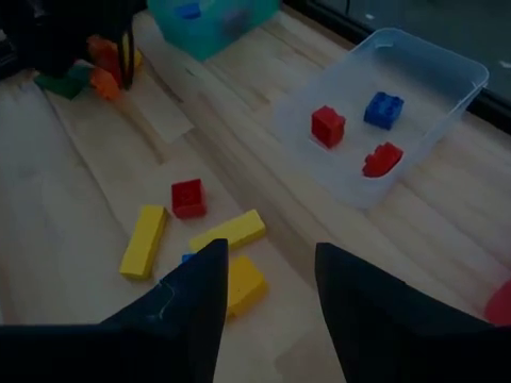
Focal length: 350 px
I'm curious how wide the blue block located at (384, 107) is. Roughly is fine.
=> Something like 3 cm.
